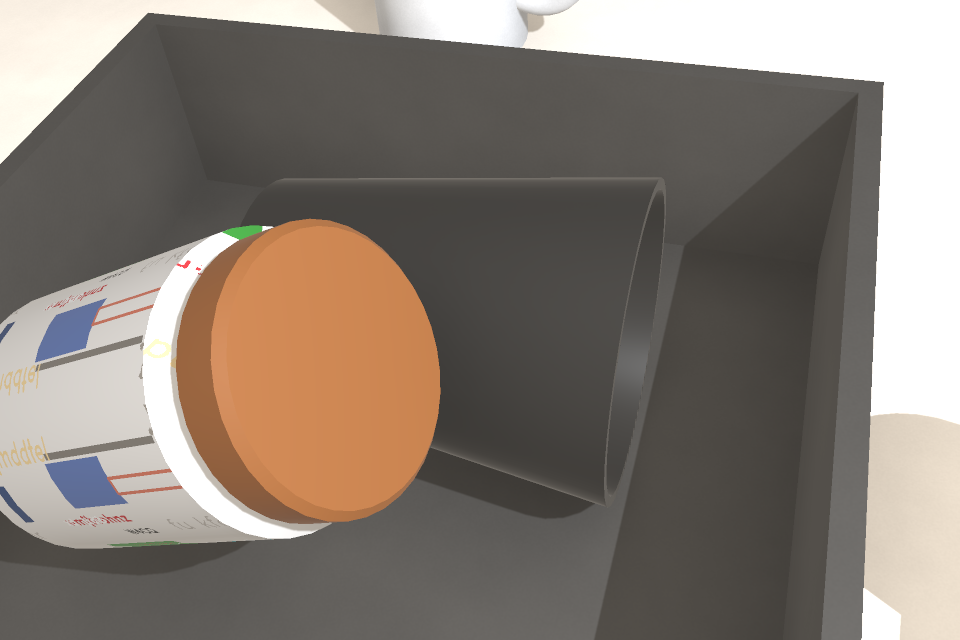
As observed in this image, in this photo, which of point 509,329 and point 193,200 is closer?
point 509,329

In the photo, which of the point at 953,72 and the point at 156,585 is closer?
the point at 156,585

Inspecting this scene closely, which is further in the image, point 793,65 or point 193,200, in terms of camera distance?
point 793,65

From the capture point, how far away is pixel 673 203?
0.361 meters

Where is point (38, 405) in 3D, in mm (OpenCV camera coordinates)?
(-96, 19, 220)

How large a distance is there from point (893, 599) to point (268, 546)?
176 mm

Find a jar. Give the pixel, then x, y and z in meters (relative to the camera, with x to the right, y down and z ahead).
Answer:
(218, 393), at (-0.048, 0.013, 0.186)

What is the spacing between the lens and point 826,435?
0.241m

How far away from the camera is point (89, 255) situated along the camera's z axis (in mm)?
355

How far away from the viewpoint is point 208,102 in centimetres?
39.1

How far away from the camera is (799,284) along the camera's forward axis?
356 millimetres

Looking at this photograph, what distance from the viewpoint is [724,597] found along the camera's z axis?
27.6 cm

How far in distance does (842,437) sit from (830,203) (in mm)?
142

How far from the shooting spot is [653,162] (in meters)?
0.351

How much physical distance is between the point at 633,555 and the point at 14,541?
7.26 inches

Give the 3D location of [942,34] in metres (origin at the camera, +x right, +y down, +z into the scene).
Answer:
(0.212, -0.131, 0.464)

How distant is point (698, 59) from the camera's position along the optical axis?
46.4cm

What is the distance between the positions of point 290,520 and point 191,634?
0.319 feet
